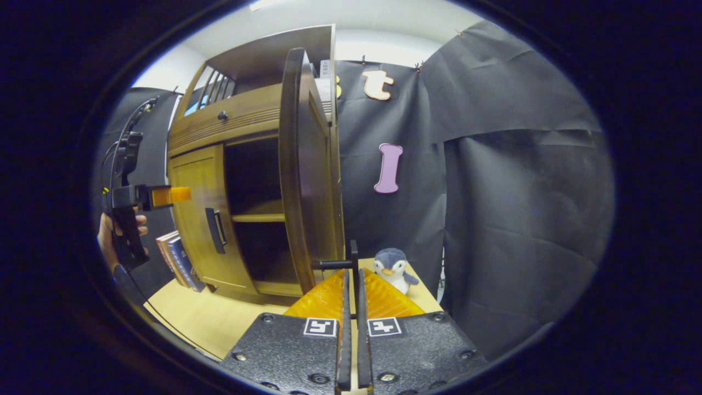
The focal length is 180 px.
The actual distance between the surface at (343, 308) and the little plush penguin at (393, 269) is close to 43.4 centimetres.
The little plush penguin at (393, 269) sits 46.8 centimetres from the camera.
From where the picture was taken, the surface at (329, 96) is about 31.9 centimetres away.
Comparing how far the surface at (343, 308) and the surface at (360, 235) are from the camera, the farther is the surface at (360, 235).
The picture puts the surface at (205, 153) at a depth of 31.7 centimetres.
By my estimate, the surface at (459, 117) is 61.0 centimetres from the camera.
